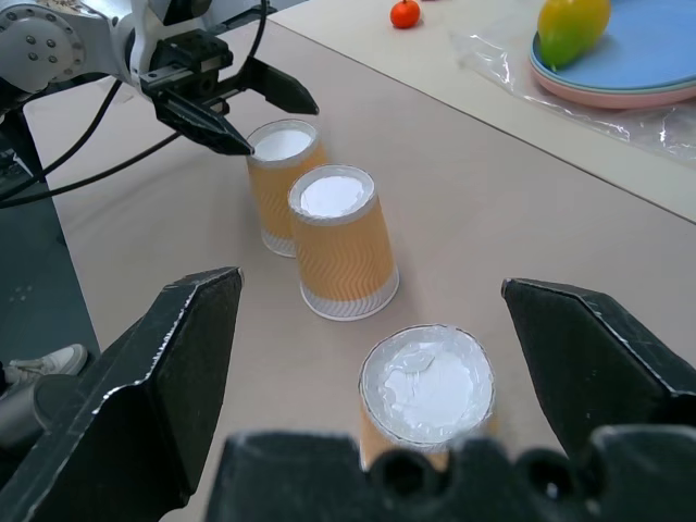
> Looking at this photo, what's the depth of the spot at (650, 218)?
31.3 cm
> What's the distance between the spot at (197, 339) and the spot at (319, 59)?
60.3 cm
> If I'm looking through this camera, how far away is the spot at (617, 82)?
41.0 cm
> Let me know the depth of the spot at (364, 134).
44.7 cm
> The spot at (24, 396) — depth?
39.0 cm
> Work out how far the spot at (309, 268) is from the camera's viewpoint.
27.8 cm
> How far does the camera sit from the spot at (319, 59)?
60.0 cm
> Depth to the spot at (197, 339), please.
7.2 cm
